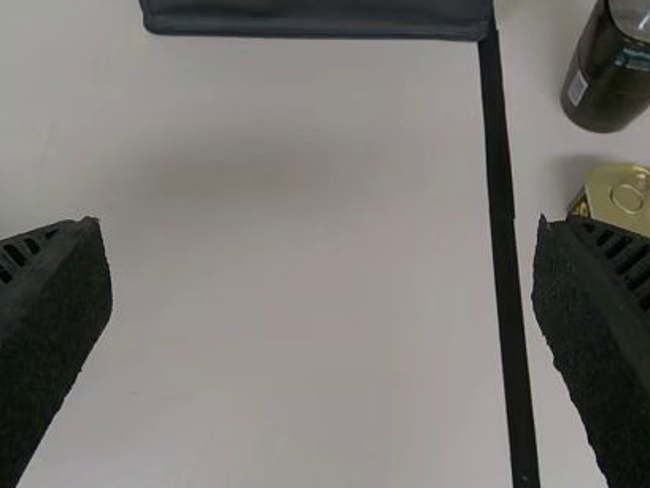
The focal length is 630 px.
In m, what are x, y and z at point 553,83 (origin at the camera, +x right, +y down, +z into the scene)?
(0.192, -0.135, 0.504)

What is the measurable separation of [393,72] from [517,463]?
1.027ft

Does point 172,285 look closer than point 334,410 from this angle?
No

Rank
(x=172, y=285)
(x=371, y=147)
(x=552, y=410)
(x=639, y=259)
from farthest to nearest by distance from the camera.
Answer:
(x=371, y=147) → (x=172, y=285) → (x=552, y=410) → (x=639, y=259)

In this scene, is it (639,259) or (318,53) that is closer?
(639,259)

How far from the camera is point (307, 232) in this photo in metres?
0.468

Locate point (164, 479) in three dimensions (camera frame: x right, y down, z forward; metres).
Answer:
(-0.101, 0.149, 0.415)

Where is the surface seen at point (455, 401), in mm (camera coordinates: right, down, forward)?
(88, 105, 422)

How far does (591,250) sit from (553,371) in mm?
358

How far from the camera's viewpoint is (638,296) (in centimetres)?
8.6

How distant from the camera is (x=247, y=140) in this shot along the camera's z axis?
498 mm

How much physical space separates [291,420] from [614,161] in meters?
0.314

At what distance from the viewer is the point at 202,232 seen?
0.472 metres

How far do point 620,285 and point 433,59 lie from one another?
1.515 feet

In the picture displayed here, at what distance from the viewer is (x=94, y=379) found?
43.9cm

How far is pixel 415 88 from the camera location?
0.508 meters

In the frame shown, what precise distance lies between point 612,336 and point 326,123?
0.435 m

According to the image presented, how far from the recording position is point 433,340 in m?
0.436

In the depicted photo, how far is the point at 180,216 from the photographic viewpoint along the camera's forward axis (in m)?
0.478

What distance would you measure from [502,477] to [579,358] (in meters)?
0.347

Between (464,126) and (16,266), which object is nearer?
(16,266)

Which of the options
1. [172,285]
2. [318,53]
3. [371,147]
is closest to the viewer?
[172,285]

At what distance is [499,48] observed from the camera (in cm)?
51.9
